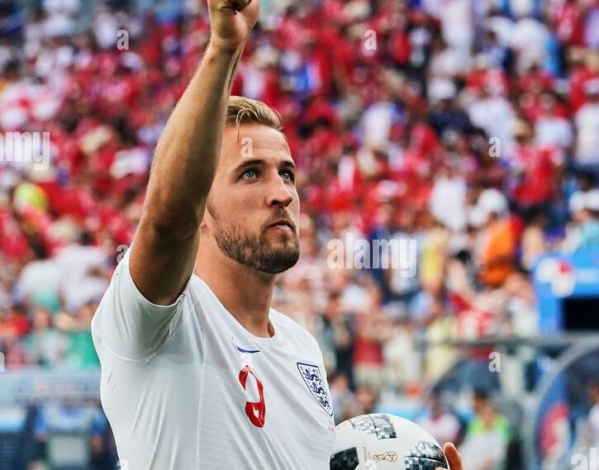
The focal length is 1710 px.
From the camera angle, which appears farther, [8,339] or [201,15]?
[201,15]

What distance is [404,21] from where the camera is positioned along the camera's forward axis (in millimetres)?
19610

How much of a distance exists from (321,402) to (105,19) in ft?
65.2

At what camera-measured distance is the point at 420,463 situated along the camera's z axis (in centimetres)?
393

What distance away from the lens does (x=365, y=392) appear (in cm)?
1314

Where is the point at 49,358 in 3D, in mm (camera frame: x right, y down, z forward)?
(-2190, 1083, 15109)

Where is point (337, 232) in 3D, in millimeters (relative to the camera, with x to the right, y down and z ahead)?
(375, -24, 16869)

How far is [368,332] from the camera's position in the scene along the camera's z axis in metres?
14.7

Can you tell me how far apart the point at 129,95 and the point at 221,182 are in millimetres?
17780

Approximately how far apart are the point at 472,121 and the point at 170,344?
14449 mm

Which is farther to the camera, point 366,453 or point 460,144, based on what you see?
point 460,144

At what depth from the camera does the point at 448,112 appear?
59.2 feet

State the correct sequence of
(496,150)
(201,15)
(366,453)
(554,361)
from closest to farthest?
(366,453)
(554,361)
(496,150)
(201,15)

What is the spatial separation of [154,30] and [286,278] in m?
7.49

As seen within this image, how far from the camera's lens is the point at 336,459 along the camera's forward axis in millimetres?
3877

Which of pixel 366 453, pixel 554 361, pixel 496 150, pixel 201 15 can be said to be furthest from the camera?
pixel 201 15

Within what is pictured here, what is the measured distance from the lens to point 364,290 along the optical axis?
15676mm

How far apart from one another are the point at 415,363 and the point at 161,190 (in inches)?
457

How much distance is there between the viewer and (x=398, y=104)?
18468 millimetres

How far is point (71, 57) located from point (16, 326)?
7.06 metres

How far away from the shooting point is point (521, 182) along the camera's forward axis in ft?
53.1

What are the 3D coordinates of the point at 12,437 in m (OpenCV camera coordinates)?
(-2.42, 1.71, 14.52)

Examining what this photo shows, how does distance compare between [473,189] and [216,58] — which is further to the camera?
[473,189]
